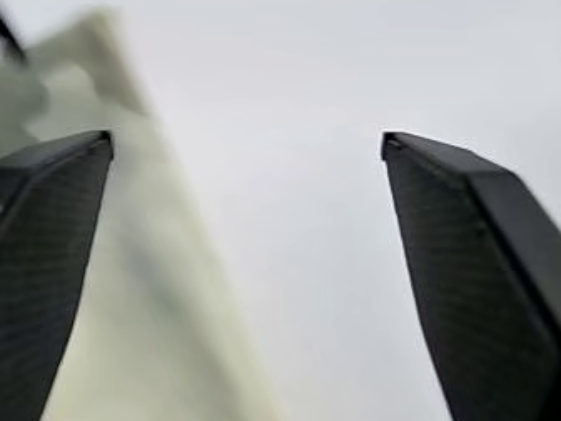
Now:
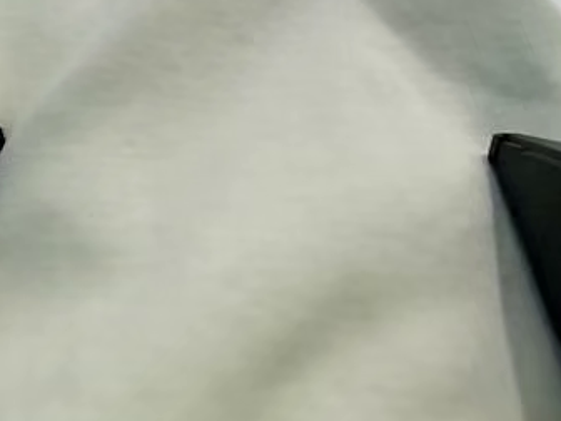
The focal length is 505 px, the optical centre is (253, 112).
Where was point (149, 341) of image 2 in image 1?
out of view
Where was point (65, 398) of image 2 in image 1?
out of view
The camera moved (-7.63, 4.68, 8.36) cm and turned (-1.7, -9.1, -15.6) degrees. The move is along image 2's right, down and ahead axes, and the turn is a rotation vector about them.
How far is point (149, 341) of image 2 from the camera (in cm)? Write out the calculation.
Match in image 1: out of view, so can't triangulate
Depth by eye ≈ 7.0 cm
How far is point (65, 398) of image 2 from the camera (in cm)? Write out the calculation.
Match in image 1: out of view, so can't triangulate
Depth by eye ≈ 6.7 cm
